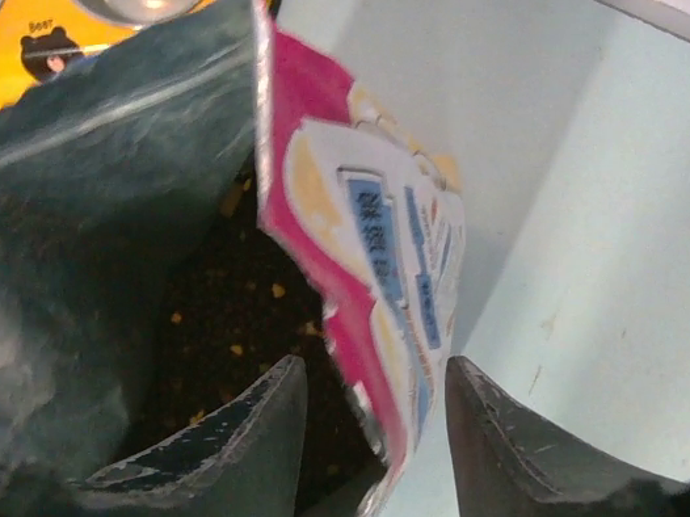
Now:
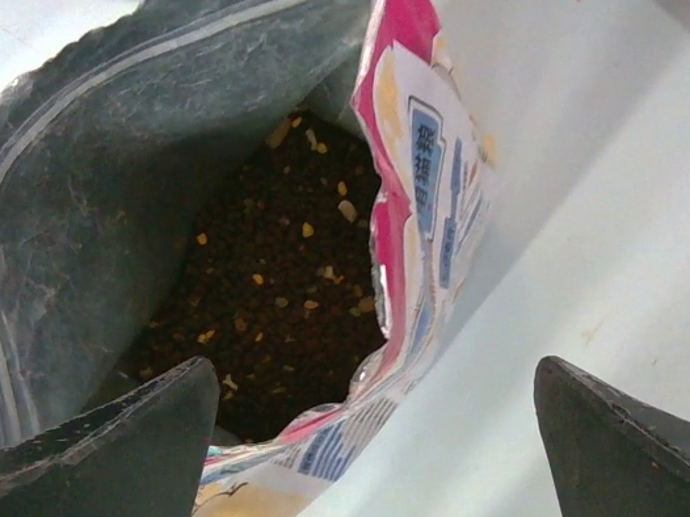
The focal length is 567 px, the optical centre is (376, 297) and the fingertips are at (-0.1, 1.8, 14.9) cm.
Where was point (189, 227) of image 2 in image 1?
[157, 309]
